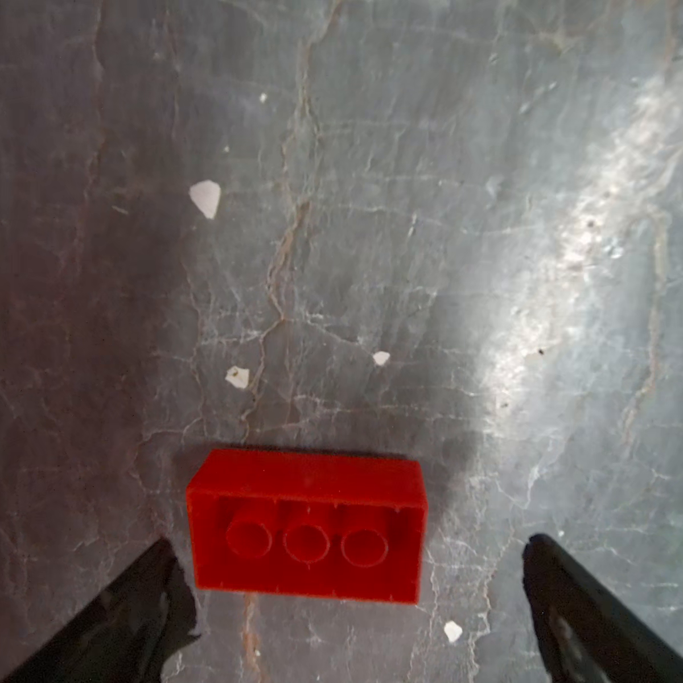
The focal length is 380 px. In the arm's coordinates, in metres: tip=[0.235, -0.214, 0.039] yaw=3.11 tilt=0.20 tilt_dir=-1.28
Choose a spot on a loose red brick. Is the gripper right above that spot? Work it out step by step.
Loose red brick: at (307, 477)
Where the gripper would land: (354, 526)
Error right in the image ≈ -0.013 m
Error up in the image ≈ 0.010 m
Image right, in the arm's axes = (cos(yaw), sin(yaw)) = (cos(3.11), sin(3.11)) = (-1.000, 0.032)
Image up, in the arm's axes = (-sin(yaw), cos(yaw)) = (-0.032, -1.000)
Move = error right · image right + error up · image up = -0.013 · (-1.000, 0.032) + 0.010 · (-0.032, -1.000) = (0.013, -0.010) m
Goal = tip + move = (0.235, -0.214) + (0.013, -0.010) = (0.248, -0.224) m
Length of the move = √(0.013² + (-0.010)²) = 0.016 m
Lined up (within 0.02 m)? 0.016 < 0.02, so yes
